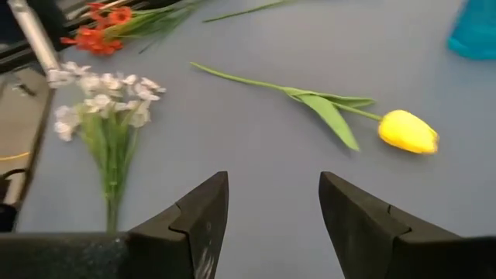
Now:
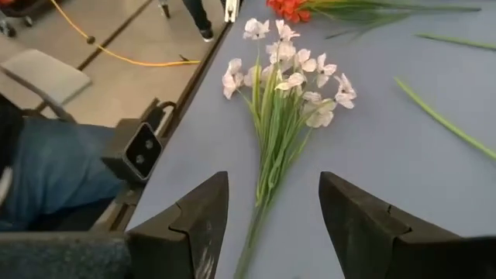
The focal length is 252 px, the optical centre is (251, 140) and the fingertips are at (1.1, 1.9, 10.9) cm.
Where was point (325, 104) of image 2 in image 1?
[138, 105]
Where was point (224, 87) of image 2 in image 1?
[59, 134]
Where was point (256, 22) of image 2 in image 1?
[57, 72]
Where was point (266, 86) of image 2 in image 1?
[87, 116]
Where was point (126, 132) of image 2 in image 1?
out of view
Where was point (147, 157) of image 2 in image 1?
[2, 220]
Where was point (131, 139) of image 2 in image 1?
out of view
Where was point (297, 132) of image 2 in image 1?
[123, 137]
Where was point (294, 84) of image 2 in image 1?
[105, 103]
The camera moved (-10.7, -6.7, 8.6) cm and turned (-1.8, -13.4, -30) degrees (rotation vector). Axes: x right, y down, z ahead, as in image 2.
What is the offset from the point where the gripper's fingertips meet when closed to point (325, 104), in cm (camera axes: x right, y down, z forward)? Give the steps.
Same point in image 1: (138, 105)
Lens distortion: small
Without the rotation = (138, 105) rotated by (1.8, 13.4, 30) degrees = (232, 65)
Parallax in x = 232 - 325 = -93 px
Pixels from centre = 232 - 251 = -19 px
Depth = (focal length · move right - pixels from centre · move ahead) / parallax = (252 · (-10.7) - (-19) · 8.6) / (-93) = (-2696.4 - (-163.4)) / (-93) = -2533 / (-93) = 27.2 cm
Right of the camera = (x - centre x) · depth / focal length = (325 - 251) · 27.2 / 252 = 8.0 cm
Down from the camera = (y - centre y) · depth / focal length = (104 - 140) · 27.2 / 252 = -3.9 cm
From the fingertips = (right, down, depth) - fingertips = (8.0, -3.9, 27.2) - (1.1, 1.9, 10.9) = (6.9, -5.8, 16.3) cm
Between the fingers? no
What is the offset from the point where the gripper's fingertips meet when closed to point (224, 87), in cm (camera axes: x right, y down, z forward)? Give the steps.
Same point in image 1: (59, 134)
Lens distortion: small
Without the rotation = (59, 134) rotated by (1.8, 13.4, 30) degrees = (162, 58)
Parallax in x = 162 - 224 = -62 px
Pixels from centre = 162 - 251 = -89 px
Depth = (focal length · move right - pixels from centre · move ahead) / parallax = (252 · (-10.7) - (-89) · 8.6) / (-62) = (-2696.4 - (-765.4)) / (-62) = -1931 / (-62) = 31.1 cm
Right of the camera = (x - centre x) · depth / focal length = (224 - 251) · 31.1 / 252 = -3.3 cm
Down from the camera = (y - centre y) · depth / focal length = (87 - 140) · 31.1 / 252 = -6.5 cm
From the fingertips = (right, down, depth) - fingertips = (-3.3, -6.5, 31.1) - (1.1, 1.9, 10.9) = (-4.4, -8.4, 20.2) cm
Between the fingers? no
